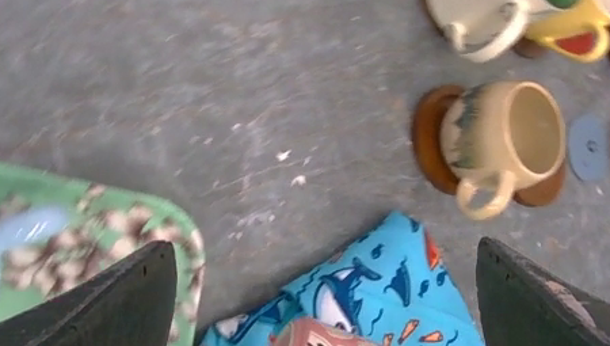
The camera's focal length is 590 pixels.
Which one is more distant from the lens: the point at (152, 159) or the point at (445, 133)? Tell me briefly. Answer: Farther: the point at (445, 133)
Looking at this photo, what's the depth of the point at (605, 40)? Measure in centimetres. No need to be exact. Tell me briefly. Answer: 58 cm from the camera.
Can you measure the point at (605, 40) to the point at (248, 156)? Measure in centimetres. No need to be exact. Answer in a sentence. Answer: That's roughly 39 cm.
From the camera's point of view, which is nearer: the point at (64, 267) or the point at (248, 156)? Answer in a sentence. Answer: The point at (64, 267) is the nearer one.
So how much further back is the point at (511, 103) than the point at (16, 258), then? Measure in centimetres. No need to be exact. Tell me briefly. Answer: About 16 cm.
